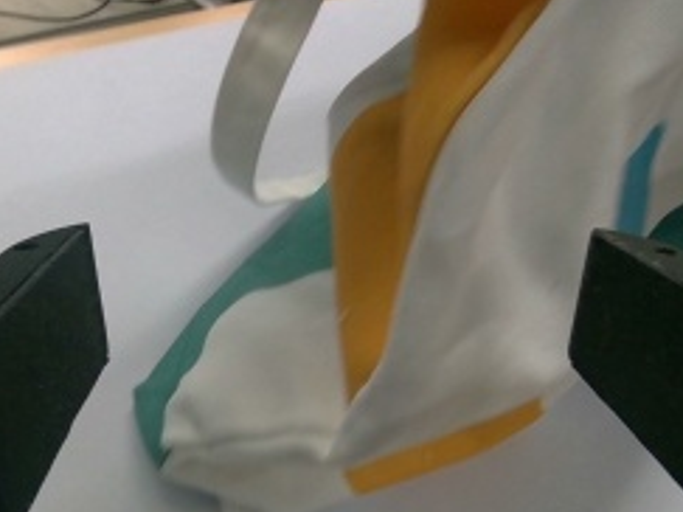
Between the spot at 333,1 and the spot at 71,99, the lens is nearest to the spot at 71,99.
The spot at 195,128 is at a depth of 0.412 m.
Seen from the camera, the spot at 653,372 lies at a depth of 0.089 m.
The distance between the lens and the spot at 46,293 is 0.082 m.
The spot at 192,189 sits 0.367 m from the camera.
The camera sees the spot at 153,322 at a depth of 0.292 m.
In the real scene, the spot at 333,1 and the spot at 153,322 are separated by 0.421 m, point to point.
